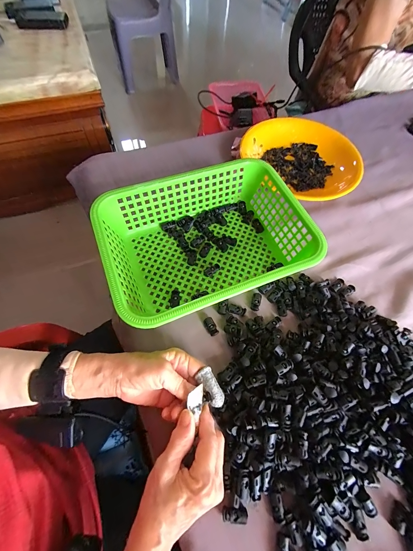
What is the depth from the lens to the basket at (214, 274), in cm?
37.5
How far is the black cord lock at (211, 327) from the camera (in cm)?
35.2
